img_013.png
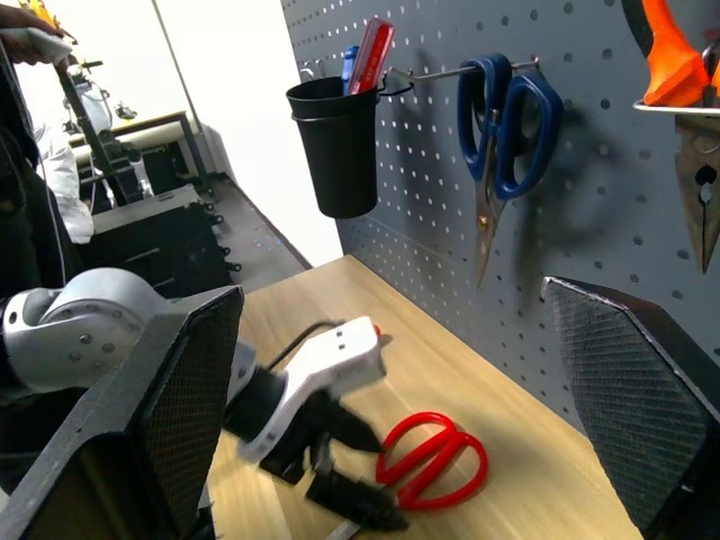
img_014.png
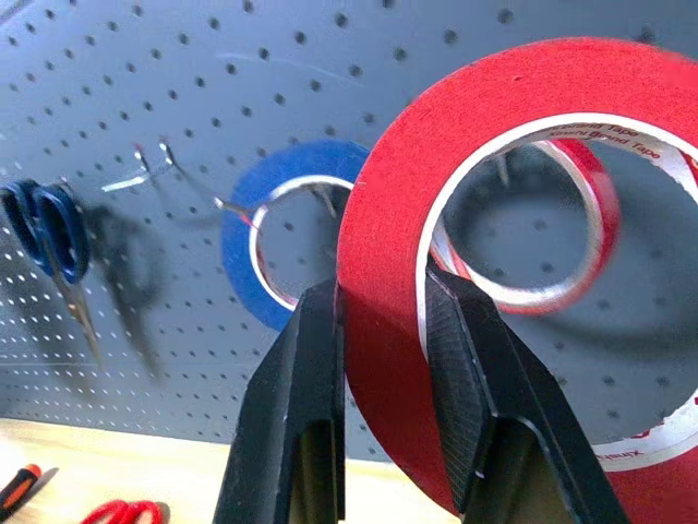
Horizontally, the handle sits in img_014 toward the left.
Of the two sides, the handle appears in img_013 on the right.
